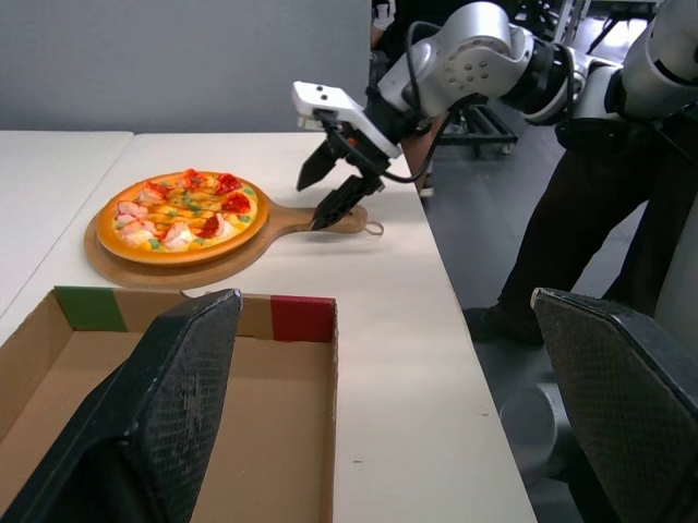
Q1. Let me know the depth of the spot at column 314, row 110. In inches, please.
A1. 14.5 in

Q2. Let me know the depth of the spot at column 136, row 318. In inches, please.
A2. 13.0 in

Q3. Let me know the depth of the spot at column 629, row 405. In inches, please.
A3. 2.7 in

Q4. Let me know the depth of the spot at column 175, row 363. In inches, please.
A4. 2.6 in

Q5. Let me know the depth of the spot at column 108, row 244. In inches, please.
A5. 15.3 in

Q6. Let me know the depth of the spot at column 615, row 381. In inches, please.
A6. 2.8 in

